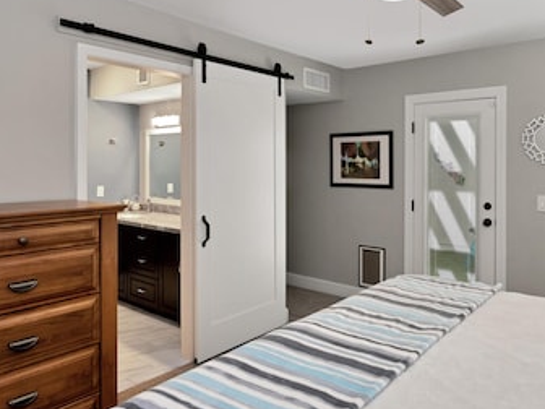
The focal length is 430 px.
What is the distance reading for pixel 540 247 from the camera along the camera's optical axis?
3422 mm

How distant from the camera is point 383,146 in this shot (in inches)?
172

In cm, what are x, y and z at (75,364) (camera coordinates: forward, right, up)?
(219, -91, -75)

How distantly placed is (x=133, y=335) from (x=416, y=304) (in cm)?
278

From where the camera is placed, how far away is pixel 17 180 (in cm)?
249

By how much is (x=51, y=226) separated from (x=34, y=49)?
109 centimetres

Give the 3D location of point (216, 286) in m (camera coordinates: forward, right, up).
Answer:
(3.47, -0.41, -0.64)

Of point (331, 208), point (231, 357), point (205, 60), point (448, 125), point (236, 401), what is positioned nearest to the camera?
point (236, 401)

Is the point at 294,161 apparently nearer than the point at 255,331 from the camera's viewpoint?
No

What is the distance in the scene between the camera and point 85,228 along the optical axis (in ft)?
7.21

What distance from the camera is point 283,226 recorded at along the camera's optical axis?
160 inches

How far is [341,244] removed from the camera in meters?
4.85

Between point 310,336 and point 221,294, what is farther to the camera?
point 221,294

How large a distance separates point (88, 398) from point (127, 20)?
2221 millimetres

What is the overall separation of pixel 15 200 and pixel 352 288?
3.35m

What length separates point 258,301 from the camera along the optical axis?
3.84 metres

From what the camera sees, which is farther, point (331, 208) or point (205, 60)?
point (331, 208)

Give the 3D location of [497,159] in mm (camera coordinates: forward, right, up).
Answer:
(3604, 2009, 397)

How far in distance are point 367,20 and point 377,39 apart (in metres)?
0.49

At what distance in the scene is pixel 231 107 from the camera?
11.5ft

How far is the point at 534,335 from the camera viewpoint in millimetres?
1640

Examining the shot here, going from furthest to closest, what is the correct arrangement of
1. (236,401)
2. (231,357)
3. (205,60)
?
(205,60) > (231,357) > (236,401)

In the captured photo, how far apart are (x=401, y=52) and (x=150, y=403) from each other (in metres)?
3.64
